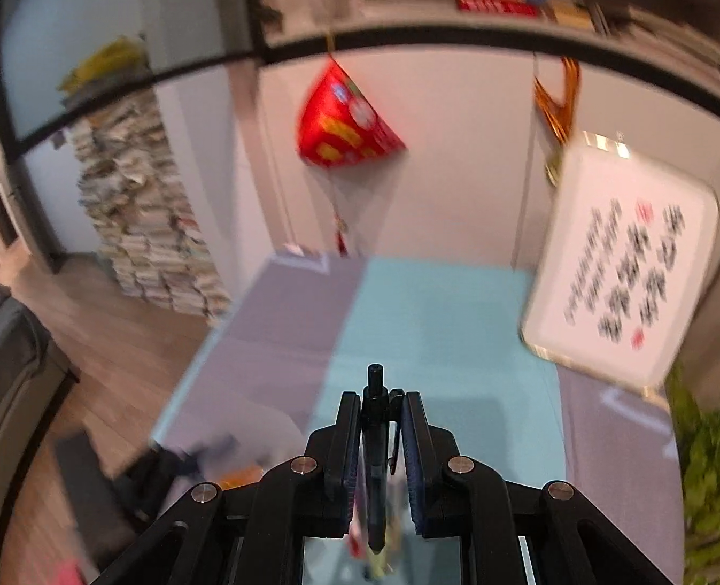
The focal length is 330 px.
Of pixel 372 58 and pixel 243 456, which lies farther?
pixel 372 58

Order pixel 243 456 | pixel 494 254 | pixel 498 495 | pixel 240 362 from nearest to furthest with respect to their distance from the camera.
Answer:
pixel 498 495 → pixel 243 456 → pixel 240 362 → pixel 494 254

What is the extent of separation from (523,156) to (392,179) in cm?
25.2

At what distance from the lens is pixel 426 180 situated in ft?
1.946

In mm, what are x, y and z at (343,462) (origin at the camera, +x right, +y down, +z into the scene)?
(-5, 43, 76)

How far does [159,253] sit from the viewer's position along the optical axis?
3.551ft

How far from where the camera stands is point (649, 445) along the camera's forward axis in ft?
0.688

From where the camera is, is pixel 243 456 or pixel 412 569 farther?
pixel 243 456

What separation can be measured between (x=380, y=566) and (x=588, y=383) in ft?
0.910

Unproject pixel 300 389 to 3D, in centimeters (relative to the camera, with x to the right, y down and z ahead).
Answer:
(-6.4, 10.1, 33.5)

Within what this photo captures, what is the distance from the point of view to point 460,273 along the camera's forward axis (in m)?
0.446

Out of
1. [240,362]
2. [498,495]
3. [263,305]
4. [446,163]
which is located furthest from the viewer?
[446,163]

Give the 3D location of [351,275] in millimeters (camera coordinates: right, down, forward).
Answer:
(-12, -25, 471)

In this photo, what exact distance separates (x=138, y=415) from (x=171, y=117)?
936mm

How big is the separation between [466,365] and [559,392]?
0.106 metres

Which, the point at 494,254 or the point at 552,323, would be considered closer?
the point at 552,323

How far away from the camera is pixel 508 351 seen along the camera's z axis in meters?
0.335

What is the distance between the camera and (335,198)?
684mm

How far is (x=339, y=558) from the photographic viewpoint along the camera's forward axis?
20.0cm

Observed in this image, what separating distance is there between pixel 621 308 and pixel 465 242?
41.4cm

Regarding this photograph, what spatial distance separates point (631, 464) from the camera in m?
0.205

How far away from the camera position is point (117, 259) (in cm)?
123.6

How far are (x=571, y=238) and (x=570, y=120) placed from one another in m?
0.298
